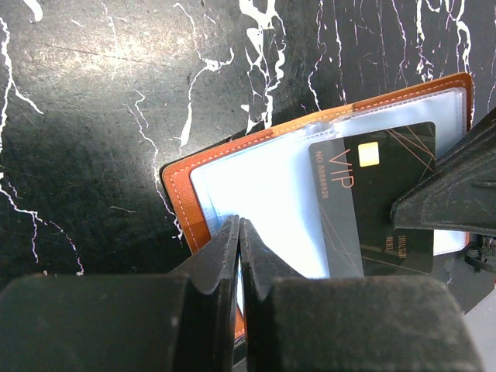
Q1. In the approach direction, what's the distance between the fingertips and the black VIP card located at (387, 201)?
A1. 0.6 centimeters

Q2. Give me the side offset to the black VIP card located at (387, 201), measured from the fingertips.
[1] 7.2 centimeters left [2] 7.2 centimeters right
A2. 2

